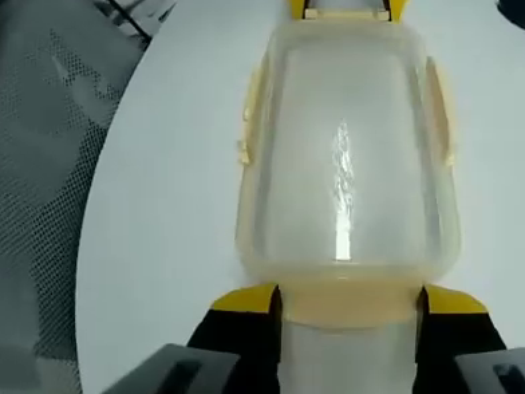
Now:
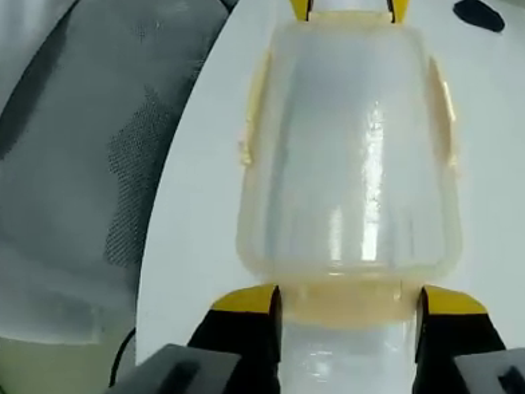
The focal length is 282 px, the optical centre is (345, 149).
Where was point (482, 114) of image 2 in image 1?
out of view
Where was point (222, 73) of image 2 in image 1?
[117, 179]
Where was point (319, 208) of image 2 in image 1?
moved
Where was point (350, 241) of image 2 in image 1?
moved
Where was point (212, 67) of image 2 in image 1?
[106, 165]
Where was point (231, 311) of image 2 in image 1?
on the gripper
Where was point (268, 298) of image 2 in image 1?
on the gripper
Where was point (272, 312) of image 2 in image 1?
on the gripper
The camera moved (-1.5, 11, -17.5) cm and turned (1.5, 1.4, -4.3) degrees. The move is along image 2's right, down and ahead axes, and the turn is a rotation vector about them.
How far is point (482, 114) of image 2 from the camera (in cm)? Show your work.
Match in image 1: out of view, so can't triangulate
Estimated depth ~ 33.1 cm
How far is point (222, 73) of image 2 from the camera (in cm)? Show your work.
Match in image 1: (117, 179)
Lens distortion: too large to triangulate
Estimated depth ~ 32.5 cm
